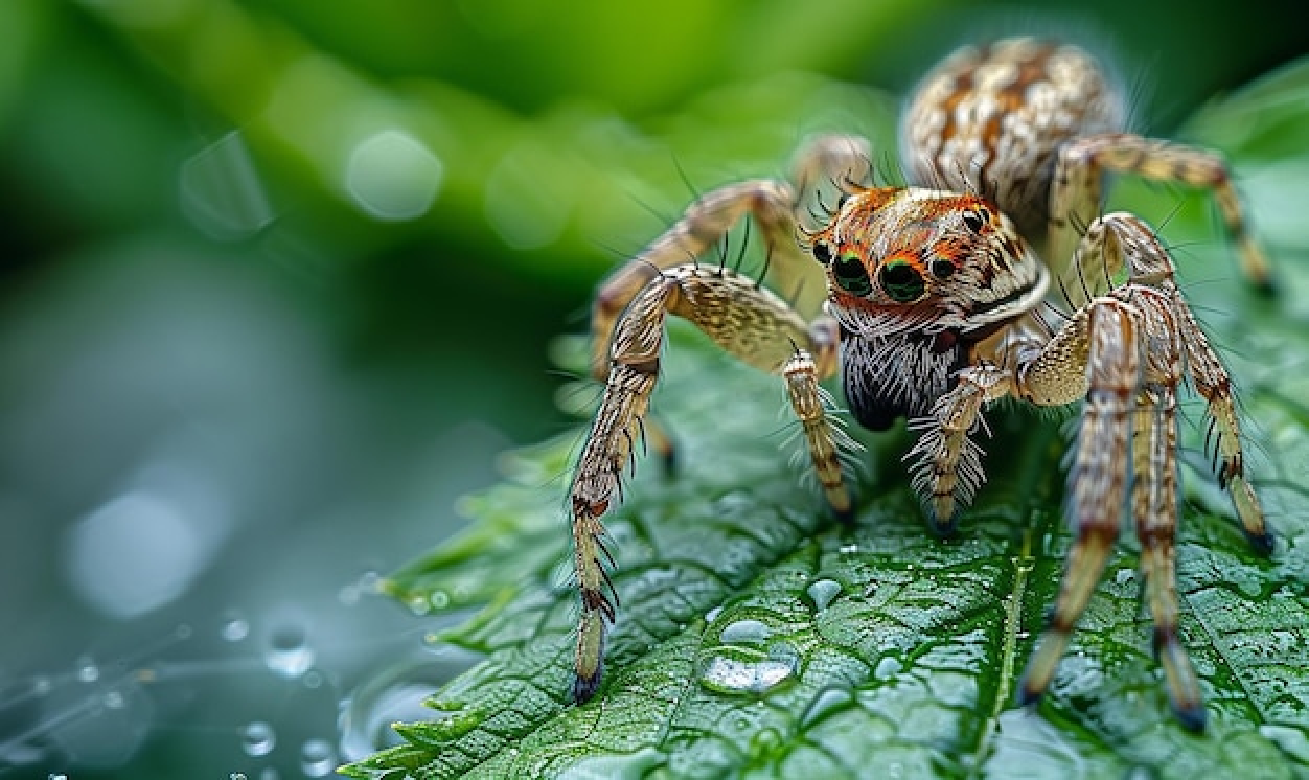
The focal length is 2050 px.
**Question:** How far is the spider at (954, 320) away from the water droplet at (749, 670)?
**Answer:** 0.3 inches

**Question:** How far is the spot at pixel (153, 473) away from the spot at pixel (440, 130)?
**Answer:** 0.4 inches

**Question:** How far is the spot at pixel (195, 3) away from the spot at pixel (1069, 113)?
**Answer:** 0.7 inches

**Question:** How far from the camera would you say the water droplet at (749, 670) is?
**Answer:** 1.2 inches

**Question:** Checking: how far is the spider at (954, 320) from my camera right now?
**Answer:** 1.3 inches

**Question:** what depth is the spot at pixel (1069, 113) at
**Answer:** 1.6 inches

**Question:** Can you tell how far the spot at pixel (195, 3) is from the camera?
**Answer:** 1.7 inches

